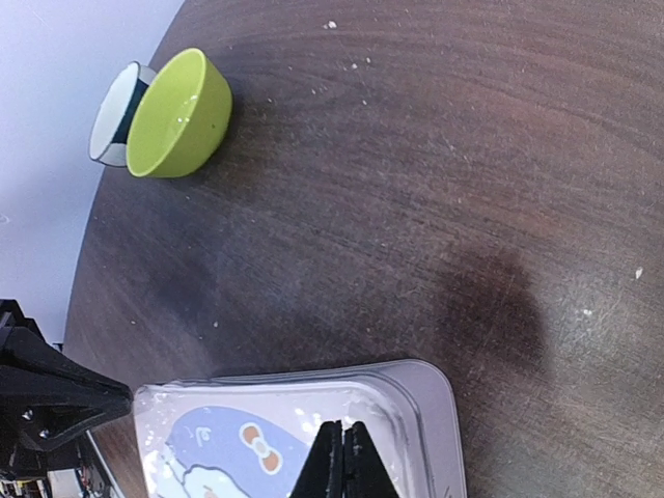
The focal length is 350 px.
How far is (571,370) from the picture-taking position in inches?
4.71

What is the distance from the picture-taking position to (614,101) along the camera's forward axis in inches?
4.83

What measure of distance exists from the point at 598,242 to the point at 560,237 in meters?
0.018

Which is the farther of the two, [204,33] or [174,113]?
[204,33]

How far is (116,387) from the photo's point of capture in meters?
0.154

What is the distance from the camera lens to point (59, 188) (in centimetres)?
42.6

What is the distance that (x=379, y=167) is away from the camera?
0.615 ft

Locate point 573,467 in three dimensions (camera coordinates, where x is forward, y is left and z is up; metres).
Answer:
(0.108, -0.103, -0.096)

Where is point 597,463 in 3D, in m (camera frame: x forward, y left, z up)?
(0.103, -0.112, -0.093)

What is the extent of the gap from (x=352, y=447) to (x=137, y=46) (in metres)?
0.627

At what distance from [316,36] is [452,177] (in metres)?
0.163

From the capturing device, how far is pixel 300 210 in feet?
0.695

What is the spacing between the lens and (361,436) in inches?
3.14

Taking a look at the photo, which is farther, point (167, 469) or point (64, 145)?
point (64, 145)

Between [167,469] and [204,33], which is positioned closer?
[167,469]

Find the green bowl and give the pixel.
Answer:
(182, 115)

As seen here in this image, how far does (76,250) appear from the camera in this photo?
1.521 ft

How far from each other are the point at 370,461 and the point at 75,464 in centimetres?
52.3
